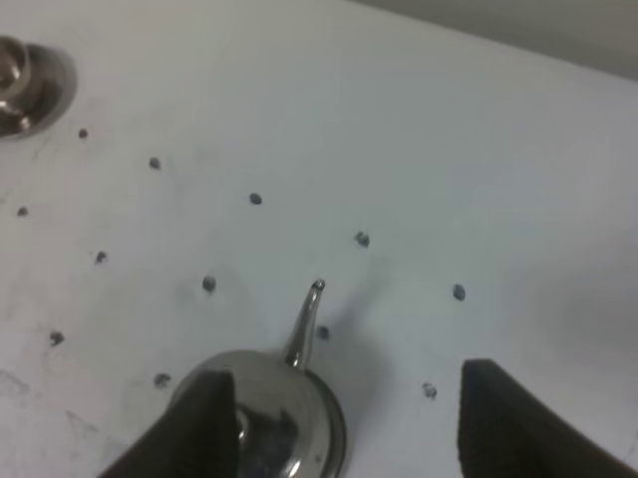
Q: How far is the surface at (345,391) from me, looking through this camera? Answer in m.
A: 0.377 metres.
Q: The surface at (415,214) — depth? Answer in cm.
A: 41.9 centimetres.
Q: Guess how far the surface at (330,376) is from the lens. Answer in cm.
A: 38.1 centimetres.
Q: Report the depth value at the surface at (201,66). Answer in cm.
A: 49.6 centimetres.
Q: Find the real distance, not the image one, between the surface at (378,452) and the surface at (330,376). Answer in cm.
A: 5.3 centimetres.
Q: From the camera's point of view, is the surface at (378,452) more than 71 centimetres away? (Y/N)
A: N.
